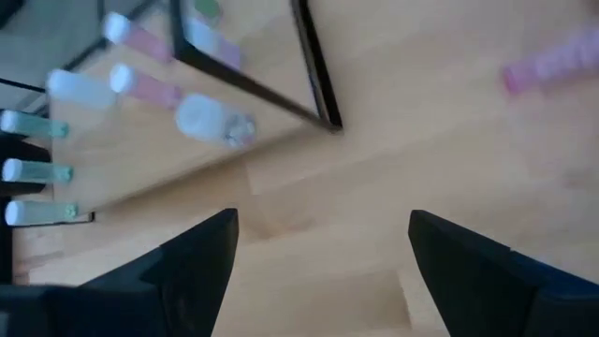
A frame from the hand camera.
Moving rightward in the image from the white cap seen at <124, 79>, is the gripper heading away from or toward the pink bottle seen at <571, 59>?
Toward.
Would you agree or disagree that, from the camera's view, the white bottle seen at <76, 88> is not on the gripper's left?
Disagree.
Suppose the pink bottle seen at <571, 59> is pushed on its left side, camera view. Does it slide toward the white bottle seen at <76, 88>?
No.
Looking through the wrist camera, on which side of the gripper would you find the white cap seen at <124, 79>: left or right?
Left.
